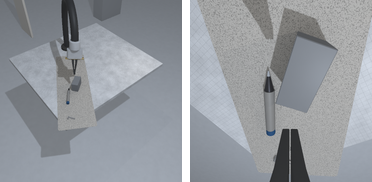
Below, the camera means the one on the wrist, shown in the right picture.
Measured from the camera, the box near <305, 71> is 12 centimetres away.
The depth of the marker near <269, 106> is 20 centimetres.
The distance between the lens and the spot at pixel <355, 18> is 14 centimetres.
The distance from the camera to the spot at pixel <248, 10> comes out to 16 centimetres.
